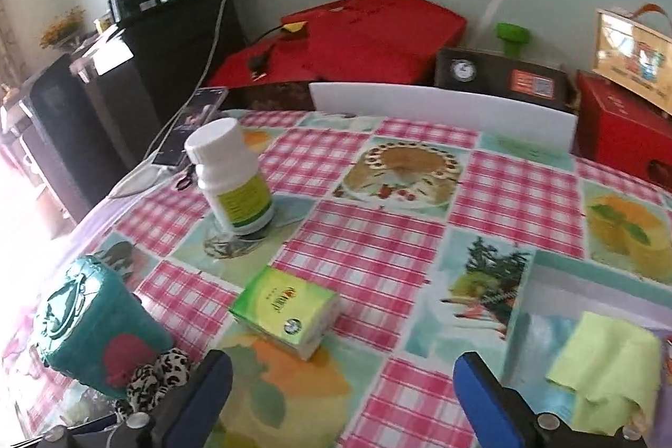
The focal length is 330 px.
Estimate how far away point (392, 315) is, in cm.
21.9
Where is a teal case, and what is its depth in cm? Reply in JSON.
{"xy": [90, 324], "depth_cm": 15.6}
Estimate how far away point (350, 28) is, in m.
0.403
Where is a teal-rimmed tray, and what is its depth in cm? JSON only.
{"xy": [614, 280], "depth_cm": 17.0}
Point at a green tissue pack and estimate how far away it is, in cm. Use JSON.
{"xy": [286, 308], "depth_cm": 20.7}
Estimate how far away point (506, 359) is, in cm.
15.4
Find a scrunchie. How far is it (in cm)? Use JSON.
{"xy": [156, 373], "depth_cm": 19.3}
